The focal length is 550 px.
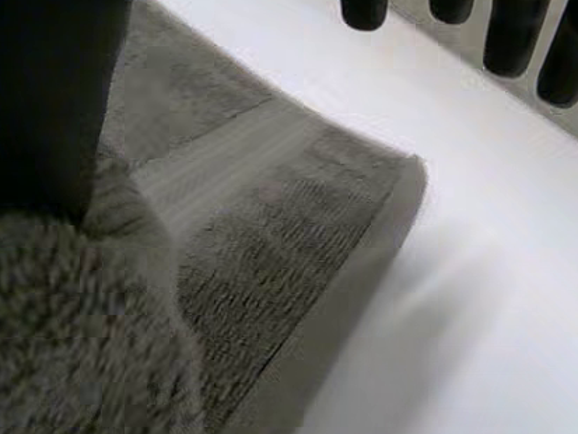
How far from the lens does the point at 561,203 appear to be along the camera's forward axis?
42.8cm

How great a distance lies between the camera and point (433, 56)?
560 millimetres

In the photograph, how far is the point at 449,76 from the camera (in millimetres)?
541

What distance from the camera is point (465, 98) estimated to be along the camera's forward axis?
1.691 feet

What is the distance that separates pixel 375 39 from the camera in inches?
21.42

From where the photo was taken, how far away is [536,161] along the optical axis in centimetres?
46.9

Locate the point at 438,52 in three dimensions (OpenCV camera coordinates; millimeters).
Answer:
(159, -175, 573)

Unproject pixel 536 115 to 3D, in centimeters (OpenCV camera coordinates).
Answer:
(25.3, -10.4, 54.1)

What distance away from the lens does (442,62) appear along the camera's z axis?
55.8 centimetres

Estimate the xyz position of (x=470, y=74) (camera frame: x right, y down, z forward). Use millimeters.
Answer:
(189, -148, 559)

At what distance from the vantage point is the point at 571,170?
47.9 centimetres

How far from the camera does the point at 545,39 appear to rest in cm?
53.6
